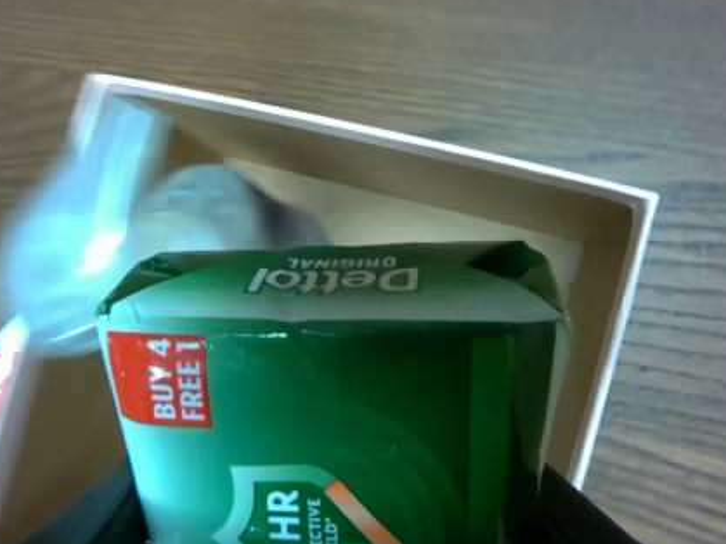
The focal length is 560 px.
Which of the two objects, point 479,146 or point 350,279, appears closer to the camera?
point 350,279

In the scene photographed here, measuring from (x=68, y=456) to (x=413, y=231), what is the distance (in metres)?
0.177

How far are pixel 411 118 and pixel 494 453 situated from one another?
0.755ft

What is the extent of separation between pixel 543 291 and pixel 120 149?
0.574 ft

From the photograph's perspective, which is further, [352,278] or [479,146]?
[479,146]

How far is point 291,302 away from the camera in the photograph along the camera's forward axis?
0.062 meters

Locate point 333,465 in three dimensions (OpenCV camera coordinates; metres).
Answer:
(-0.003, 0.022, 0.064)

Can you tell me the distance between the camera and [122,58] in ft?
1.014

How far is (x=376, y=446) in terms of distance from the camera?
0.063m

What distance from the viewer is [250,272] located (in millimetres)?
68

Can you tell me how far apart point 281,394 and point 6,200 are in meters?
0.331

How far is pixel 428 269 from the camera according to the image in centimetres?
6.9

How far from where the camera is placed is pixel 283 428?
6.2 centimetres

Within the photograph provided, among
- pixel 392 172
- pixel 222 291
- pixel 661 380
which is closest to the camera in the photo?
pixel 222 291

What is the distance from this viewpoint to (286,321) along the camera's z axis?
59mm

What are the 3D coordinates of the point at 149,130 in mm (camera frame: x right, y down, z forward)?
(-78, -52, 201)

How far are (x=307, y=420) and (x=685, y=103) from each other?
253 millimetres

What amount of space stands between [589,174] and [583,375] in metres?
0.113

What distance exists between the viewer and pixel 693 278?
243mm

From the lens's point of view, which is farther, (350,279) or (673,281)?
(673,281)

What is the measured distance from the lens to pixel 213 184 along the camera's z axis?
0.179 meters

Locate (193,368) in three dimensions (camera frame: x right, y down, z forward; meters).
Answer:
(-0.019, 0.010, 0.060)

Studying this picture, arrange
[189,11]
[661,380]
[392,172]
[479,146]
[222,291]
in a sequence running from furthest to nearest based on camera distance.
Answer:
[189,11] > [479,146] > [661,380] > [392,172] > [222,291]
